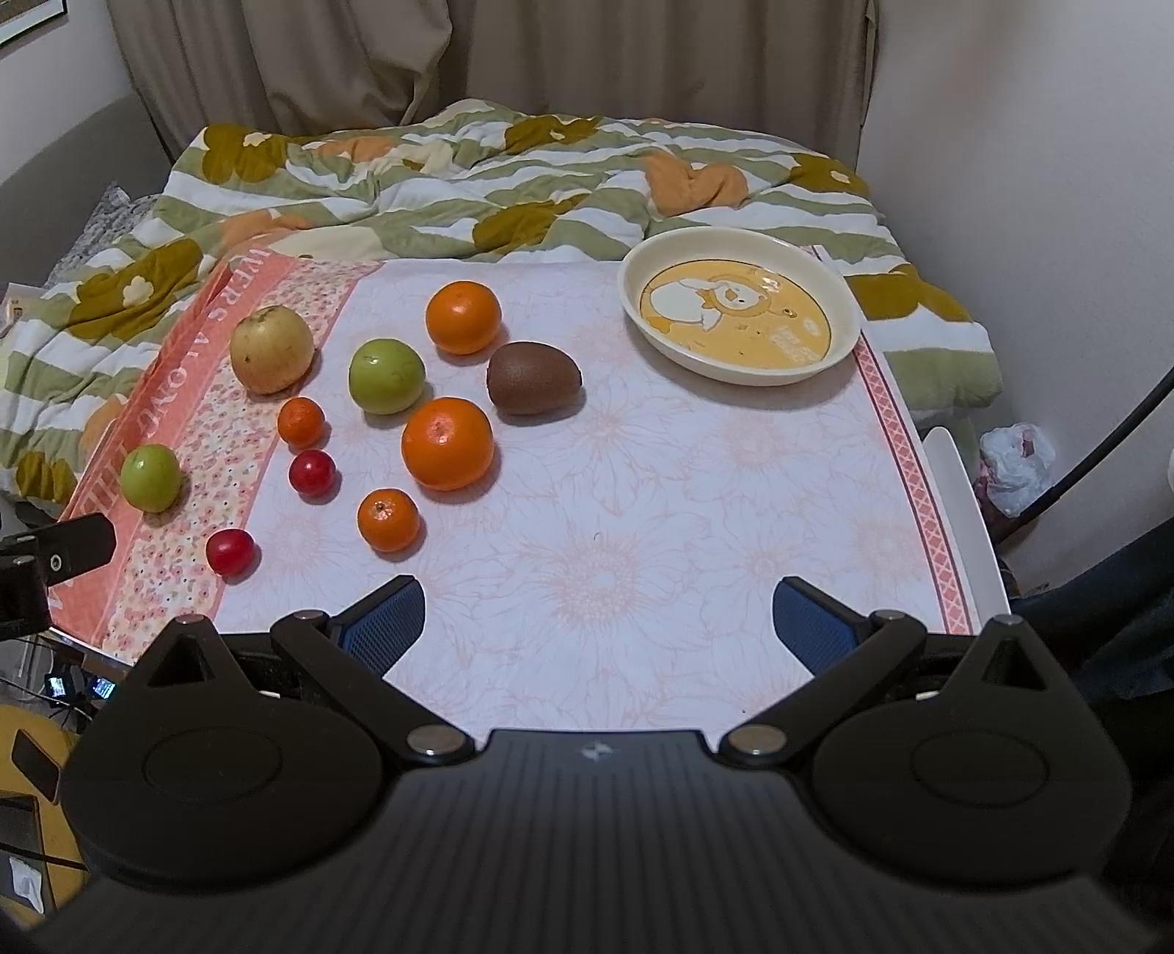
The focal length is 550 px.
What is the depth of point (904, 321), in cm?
59.3
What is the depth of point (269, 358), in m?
0.36
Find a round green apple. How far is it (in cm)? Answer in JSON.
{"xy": [386, 375], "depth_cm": 34.7}
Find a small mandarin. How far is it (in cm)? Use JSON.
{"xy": [387, 519], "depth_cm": 29.5}
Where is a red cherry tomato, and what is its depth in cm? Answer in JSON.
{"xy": [312, 472], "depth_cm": 32.0}
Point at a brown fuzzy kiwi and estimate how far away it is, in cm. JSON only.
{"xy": [534, 376], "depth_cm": 35.5}
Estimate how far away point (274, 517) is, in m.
0.32
